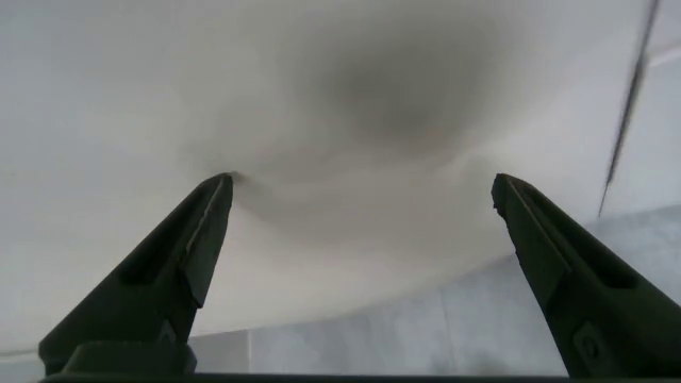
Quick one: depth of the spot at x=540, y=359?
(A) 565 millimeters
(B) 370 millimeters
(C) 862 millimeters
(A) 565 millimeters
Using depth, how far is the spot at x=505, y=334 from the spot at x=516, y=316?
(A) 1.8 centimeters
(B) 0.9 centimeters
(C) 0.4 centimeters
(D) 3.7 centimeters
(D) 3.7 centimeters
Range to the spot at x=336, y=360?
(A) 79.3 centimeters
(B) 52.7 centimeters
(A) 79.3 centimeters
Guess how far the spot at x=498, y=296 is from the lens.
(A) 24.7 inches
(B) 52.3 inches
(A) 24.7 inches
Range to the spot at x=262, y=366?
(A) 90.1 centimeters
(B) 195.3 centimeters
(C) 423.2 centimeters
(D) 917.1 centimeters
(A) 90.1 centimeters
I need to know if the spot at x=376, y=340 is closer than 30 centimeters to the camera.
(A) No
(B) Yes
(A) No
